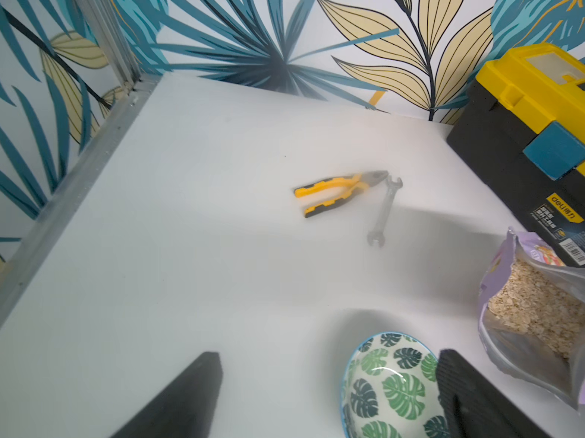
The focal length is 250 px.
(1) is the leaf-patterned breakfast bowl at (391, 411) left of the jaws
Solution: nope
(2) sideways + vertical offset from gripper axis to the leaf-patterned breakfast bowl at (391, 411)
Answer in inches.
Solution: 2.8 in right, 8.6 in down
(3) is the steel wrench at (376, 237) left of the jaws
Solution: nope
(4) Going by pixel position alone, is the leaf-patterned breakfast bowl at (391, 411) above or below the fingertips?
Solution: below
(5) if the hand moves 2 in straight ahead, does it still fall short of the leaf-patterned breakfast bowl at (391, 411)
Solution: yep
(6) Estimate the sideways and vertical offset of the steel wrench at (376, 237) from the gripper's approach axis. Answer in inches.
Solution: 3.0 in right, 4.6 in down
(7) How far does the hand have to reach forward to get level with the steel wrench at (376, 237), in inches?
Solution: 11.0 in
